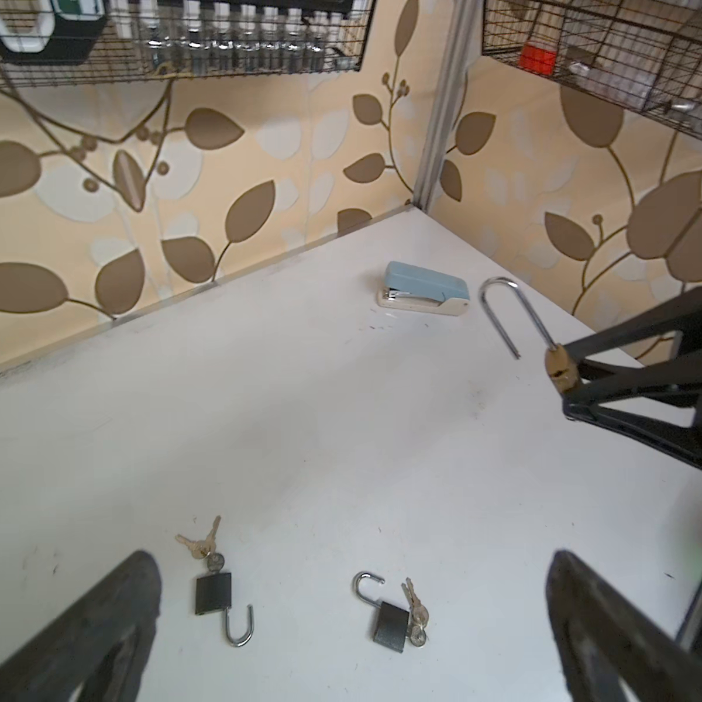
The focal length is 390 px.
Applying a synthetic depth-of-field filter focused right near the lens, which would lose more detail, the stapler or the dark padlock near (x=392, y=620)?
A) the stapler
B) the dark padlock
A)
Plotting raw top-origin pixel (x, y) centers on a standard y-up chart, which point sits nearer the chart's top, the dark padlock or the thin steel shackle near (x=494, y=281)?
A) the thin steel shackle
B) the dark padlock
B)
Scanning this photo from bottom to top, which do you reach first, the dark padlock or the thin steel shackle?
A) the dark padlock
B) the thin steel shackle
A)
